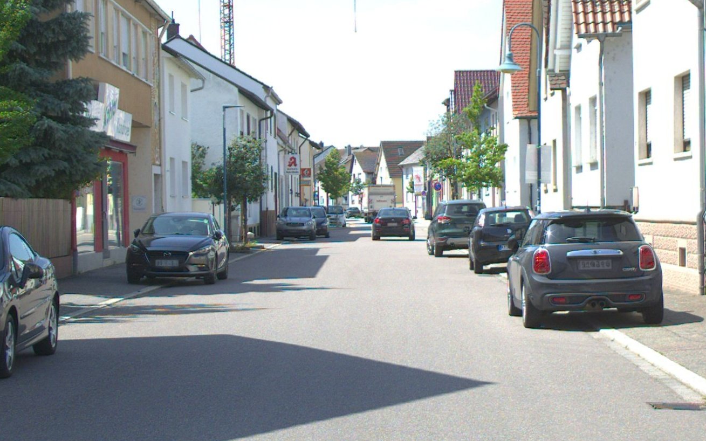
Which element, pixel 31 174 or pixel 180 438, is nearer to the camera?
pixel 180 438

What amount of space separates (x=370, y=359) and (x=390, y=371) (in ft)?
3.84

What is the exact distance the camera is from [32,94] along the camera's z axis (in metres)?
28.7

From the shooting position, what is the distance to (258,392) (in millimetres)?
14902

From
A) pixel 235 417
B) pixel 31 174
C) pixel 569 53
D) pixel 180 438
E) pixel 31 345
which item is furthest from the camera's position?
pixel 569 53

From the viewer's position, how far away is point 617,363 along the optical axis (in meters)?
17.9

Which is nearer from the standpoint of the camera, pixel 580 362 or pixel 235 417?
pixel 235 417

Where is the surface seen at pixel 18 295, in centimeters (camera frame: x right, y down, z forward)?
(-306, 68, 1688)

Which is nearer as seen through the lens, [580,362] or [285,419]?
[285,419]

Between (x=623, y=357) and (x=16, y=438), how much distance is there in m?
7.86

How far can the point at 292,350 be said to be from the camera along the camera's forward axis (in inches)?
750

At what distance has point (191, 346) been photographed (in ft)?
65.9

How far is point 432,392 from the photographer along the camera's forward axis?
49.4 ft

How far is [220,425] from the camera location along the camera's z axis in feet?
41.7

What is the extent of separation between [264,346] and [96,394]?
460 cm

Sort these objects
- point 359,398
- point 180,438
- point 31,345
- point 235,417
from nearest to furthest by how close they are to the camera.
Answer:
point 180,438, point 235,417, point 359,398, point 31,345

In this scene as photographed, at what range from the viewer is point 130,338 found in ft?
69.6

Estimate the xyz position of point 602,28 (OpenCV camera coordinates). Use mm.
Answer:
(5275, -4030, 39029)

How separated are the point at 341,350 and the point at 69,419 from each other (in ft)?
19.4

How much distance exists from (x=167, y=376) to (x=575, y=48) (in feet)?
104

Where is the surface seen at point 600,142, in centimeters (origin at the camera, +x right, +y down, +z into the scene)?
(585, -185, 4376)

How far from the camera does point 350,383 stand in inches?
619

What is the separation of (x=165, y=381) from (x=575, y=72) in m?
33.0
